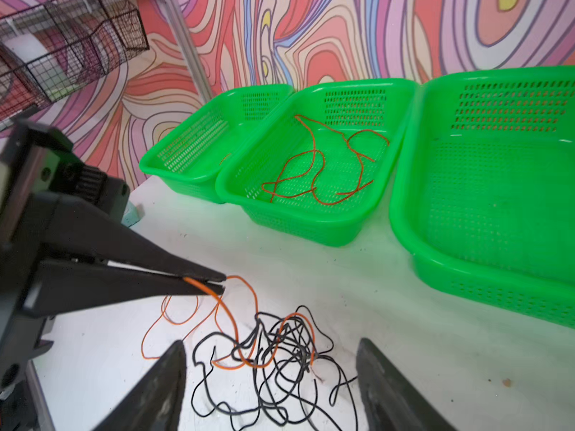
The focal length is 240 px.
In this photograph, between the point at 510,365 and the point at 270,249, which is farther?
the point at 270,249

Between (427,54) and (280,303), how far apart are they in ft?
1.611

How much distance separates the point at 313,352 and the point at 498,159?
1.330 feet

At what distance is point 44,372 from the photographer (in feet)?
1.125

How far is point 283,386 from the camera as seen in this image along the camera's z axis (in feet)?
0.894

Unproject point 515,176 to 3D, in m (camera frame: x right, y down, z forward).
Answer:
(0.334, -0.054, 0.386)

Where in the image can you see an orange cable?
(231,313)

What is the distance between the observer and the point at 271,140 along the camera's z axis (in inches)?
19.74

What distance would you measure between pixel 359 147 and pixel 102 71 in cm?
57.0

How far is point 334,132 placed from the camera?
1.923 ft

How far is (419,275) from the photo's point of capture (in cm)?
31.5

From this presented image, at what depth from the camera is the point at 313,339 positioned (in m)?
0.299

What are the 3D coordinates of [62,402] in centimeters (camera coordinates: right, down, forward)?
(-31.0, 24.2, 30.8)

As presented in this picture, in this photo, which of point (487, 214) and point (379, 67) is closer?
point (487, 214)

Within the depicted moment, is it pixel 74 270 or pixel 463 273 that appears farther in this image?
pixel 463 273

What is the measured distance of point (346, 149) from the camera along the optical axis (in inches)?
20.87

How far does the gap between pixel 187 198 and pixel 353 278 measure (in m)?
0.415

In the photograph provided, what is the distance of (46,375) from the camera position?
1.112ft
